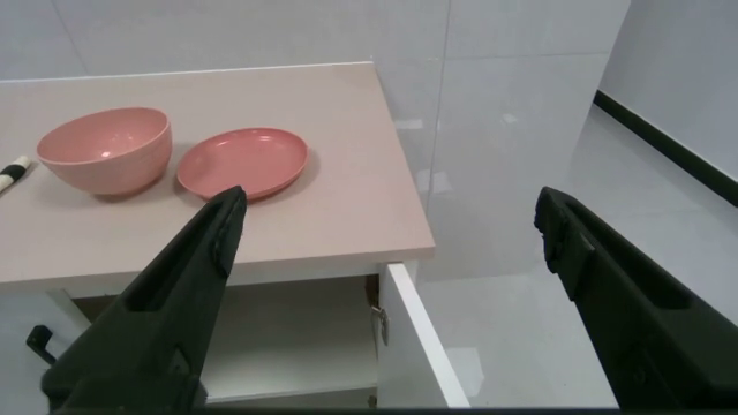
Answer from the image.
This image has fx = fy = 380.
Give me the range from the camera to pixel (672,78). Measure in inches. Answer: 59.5 inches
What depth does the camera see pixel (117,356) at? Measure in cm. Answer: 6.5 centimetres
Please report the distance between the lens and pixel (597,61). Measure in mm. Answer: 875 millimetres
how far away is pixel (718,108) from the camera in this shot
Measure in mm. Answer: 1355 millimetres
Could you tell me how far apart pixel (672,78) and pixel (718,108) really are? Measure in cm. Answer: 23.1 centimetres
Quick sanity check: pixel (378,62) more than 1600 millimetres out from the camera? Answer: Nope
